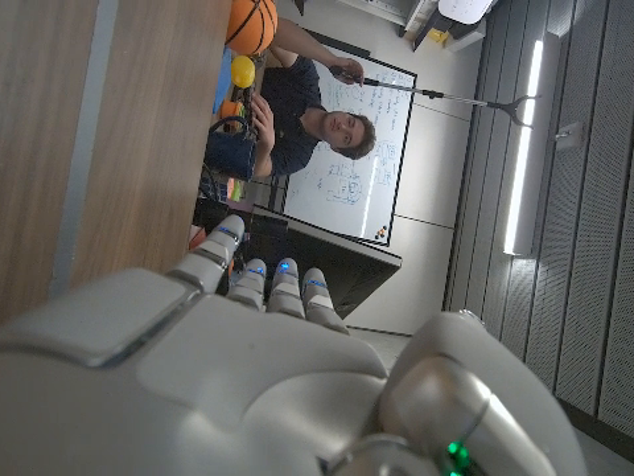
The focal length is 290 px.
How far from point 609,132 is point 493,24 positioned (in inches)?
60.21

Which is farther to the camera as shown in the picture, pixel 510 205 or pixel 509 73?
pixel 509 73

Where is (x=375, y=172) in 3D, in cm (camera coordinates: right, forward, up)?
(42.6, 204.3, 42.6)

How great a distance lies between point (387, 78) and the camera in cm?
203.7

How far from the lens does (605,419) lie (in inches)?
41.76

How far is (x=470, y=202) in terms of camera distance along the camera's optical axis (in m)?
2.165

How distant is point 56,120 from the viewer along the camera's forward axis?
0.196 metres

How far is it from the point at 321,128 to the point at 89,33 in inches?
48.02

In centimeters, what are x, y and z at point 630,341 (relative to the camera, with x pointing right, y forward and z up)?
(124.6, 101.7, -38.1)

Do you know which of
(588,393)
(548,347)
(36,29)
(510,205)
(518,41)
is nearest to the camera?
(36,29)

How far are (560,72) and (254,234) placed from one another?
78.64 inches

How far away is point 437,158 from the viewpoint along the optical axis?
7.452 feet

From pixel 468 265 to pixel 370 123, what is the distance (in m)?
1.335

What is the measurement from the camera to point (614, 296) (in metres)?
1.099

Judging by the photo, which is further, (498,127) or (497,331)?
(498,127)

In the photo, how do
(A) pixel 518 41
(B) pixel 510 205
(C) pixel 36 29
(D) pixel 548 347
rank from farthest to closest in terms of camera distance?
1. (A) pixel 518 41
2. (B) pixel 510 205
3. (D) pixel 548 347
4. (C) pixel 36 29

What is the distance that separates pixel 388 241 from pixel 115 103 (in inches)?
76.06

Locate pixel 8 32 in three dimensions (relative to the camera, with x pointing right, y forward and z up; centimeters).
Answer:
(-14.5, 16.0, 9.0)

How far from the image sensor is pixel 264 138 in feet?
3.371

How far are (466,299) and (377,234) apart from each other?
0.805m

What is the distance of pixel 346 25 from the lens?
217.5 cm

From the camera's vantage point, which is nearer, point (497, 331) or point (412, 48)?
point (497, 331)

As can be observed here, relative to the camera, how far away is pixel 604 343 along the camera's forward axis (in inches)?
43.72
